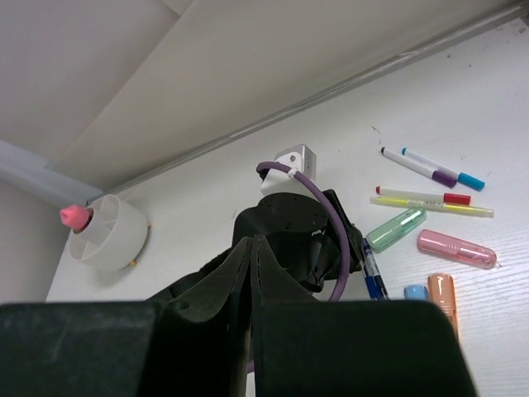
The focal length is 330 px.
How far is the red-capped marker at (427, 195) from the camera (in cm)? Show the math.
True size ≈ 12.1 cm
Endpoints: (376, 191), (470, 200)
Size in the image = √((470 - 376)² + (200 - 191)²) = 94 px
Depth = focal length · true size / size in the image = 330 · 12.1 / 94 = 42.5 cm
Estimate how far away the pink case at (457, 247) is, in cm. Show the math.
True size ≈ 2.5 cm
Endpoints: (454, 258), (460, 239)
Size in the image = √((460 - 454)² + (258 - 239)²) = 20 px
Depth = focal length · true size / size in the image = 330 · 2.5 / 20 = 41.2 cm
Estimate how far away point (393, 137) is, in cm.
52.6
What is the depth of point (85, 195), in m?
1.064
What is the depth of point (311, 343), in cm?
3.1
